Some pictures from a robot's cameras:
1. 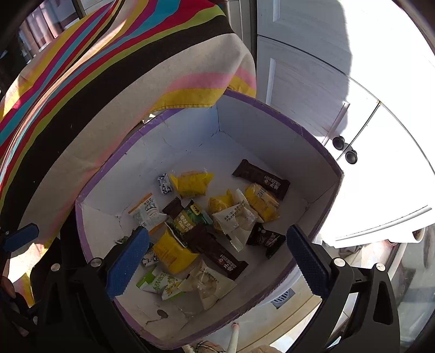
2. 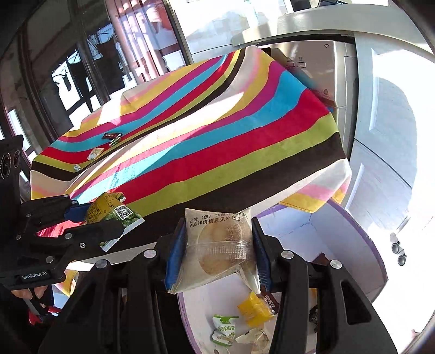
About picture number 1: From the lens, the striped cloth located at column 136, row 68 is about 12.2 centimeters away.
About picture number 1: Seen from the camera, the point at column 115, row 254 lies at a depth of 7.5 centimeters.
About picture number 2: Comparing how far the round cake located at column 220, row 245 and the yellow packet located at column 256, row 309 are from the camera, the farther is the yellow packet.
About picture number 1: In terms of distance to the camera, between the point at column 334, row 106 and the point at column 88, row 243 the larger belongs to the point at column 334, row 106.
